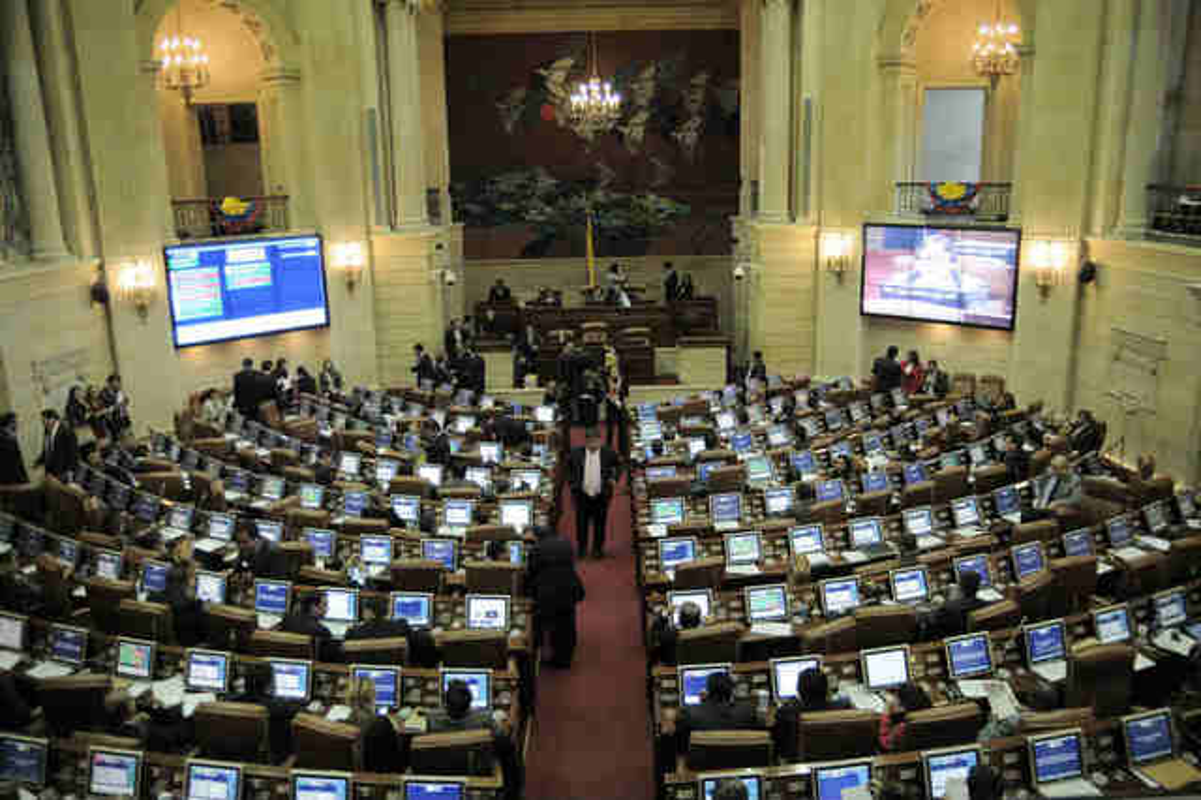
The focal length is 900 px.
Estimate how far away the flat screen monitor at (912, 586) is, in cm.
806.0
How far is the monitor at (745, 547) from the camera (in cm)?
897.1
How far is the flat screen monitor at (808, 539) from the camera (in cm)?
1027.7
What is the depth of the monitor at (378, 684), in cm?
656.0
